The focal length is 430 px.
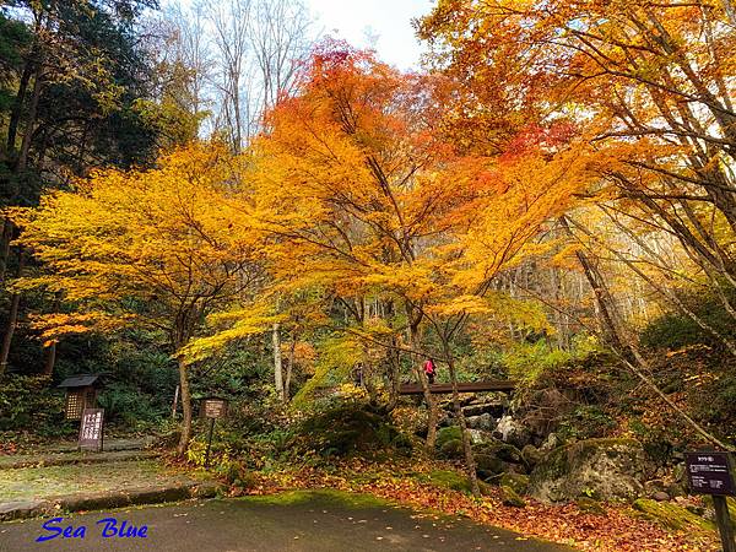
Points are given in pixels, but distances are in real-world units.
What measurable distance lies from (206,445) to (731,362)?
433 inches

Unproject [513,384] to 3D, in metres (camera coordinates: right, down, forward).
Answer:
(5.01, 3.74, 14.73)

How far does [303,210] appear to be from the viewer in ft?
25.2

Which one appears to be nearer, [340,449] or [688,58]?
[688,58]

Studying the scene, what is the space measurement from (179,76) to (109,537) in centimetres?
1525

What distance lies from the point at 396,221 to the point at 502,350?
16388 mm

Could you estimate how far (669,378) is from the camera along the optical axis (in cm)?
978

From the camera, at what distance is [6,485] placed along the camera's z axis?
6684mm

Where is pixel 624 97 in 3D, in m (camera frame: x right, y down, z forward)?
(4.25, -2.95, 7.07)

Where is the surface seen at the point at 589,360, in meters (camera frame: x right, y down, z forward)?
(6.46, 2.45, 12.48)

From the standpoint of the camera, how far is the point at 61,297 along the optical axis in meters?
12.8

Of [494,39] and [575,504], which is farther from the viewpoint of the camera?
[575,504]

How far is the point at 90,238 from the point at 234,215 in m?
2.88

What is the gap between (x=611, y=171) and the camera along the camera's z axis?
636cm

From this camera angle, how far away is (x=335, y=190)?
702 centimetres

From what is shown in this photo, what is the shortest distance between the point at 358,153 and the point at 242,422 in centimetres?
774

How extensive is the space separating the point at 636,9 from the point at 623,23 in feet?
1.60

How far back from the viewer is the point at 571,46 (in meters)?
5.05

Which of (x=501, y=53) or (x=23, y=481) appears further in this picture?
(x=23, y=481)

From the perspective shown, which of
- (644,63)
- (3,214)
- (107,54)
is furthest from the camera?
(107,54)

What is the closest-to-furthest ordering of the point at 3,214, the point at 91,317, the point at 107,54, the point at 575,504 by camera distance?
the point at 575,504 < the point at 91,317 < the point at 3,214 < the point at 107,54

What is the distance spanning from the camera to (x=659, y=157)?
21.4 ft

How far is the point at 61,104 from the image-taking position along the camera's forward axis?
43.9 feet
